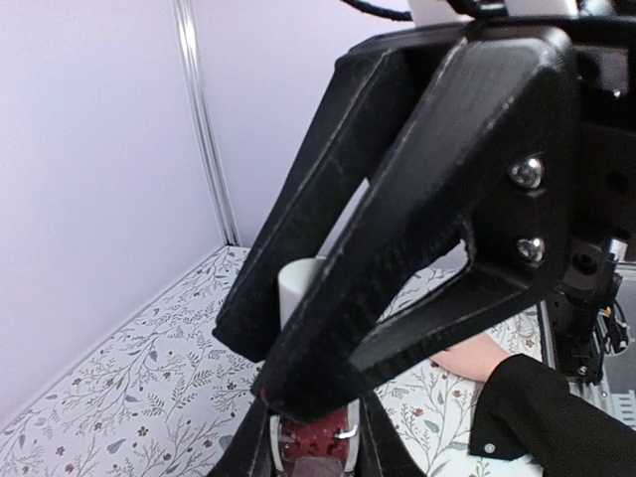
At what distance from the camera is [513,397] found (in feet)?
0.987

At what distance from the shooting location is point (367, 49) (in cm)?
8.3

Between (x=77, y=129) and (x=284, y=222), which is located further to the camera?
(x=77, y=129)

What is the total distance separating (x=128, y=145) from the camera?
597mm

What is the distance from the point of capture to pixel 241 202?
833mm

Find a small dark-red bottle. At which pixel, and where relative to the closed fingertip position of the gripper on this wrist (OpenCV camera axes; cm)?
(316, 435), offset (0.0, -0.5, -2.4)

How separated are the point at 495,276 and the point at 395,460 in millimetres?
50

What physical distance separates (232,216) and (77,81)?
50.7 cm

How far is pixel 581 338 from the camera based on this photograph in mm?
366

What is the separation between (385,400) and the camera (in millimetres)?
377

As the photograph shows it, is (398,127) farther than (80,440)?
No

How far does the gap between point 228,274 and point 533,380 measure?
602 millimetres

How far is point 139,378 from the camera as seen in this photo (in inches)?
17.76

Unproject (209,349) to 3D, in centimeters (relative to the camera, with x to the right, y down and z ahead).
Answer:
(-16.9, 18.5, 50.5)

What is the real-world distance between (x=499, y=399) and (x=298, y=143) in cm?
58.9

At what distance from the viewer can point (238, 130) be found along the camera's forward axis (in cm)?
74.4

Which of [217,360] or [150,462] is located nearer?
[150,462]

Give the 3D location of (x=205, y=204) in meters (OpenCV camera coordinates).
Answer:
(-0.273, -0.075, 0.816)
